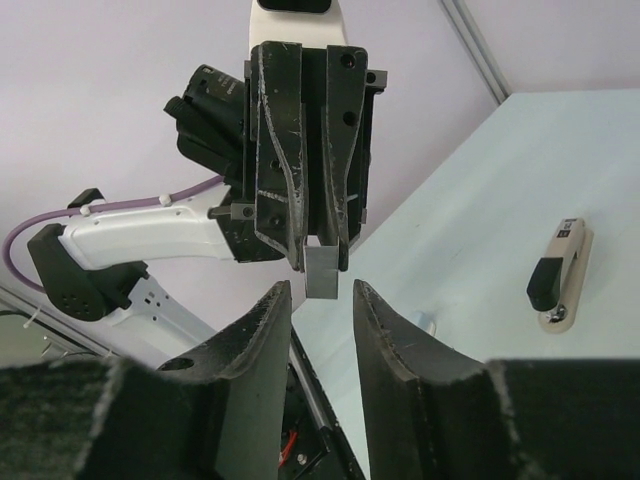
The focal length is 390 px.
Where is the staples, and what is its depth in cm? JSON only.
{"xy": [322, 273], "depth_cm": 16.0}
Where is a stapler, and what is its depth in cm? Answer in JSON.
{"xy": [559, 273], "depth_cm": 44.1}
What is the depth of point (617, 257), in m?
0.460
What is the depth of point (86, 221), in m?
0.388
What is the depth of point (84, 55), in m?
0.643
